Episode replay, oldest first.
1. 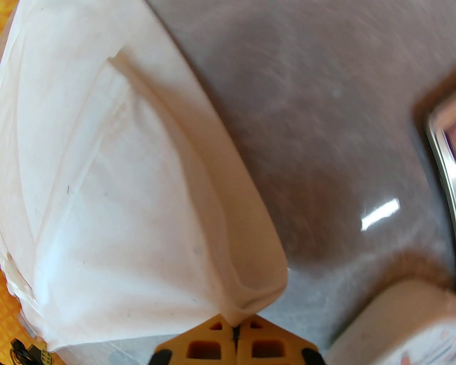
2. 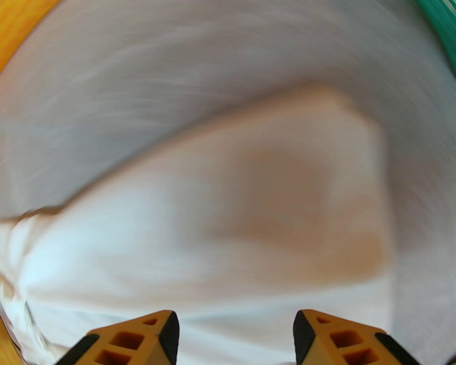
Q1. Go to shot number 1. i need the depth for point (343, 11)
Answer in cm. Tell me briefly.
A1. Close to 6.7 cm.

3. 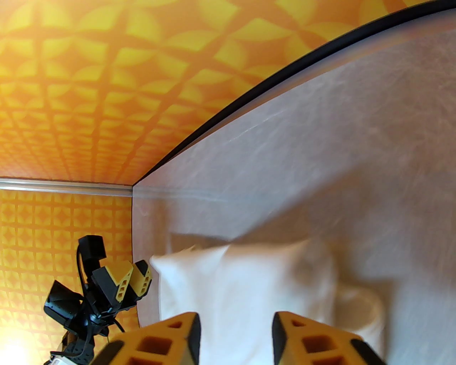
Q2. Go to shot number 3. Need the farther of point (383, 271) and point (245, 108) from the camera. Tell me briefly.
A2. Point (245, 108) is further away.

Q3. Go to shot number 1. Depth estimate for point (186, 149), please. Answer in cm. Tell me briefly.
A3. It's about 10.0 cm away.

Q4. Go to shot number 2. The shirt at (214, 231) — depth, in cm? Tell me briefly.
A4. 13.9 cm, roughly.

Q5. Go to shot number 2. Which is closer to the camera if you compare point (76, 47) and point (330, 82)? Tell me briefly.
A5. The closer one is point (330, 82).

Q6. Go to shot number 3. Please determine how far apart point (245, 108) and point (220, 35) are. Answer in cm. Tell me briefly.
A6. ~8.7 cm

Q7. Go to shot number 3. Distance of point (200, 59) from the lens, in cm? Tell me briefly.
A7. Looks like 16.7 cm.

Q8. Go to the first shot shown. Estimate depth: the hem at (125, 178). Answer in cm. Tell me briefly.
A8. I'd estimate 11.2 cm.

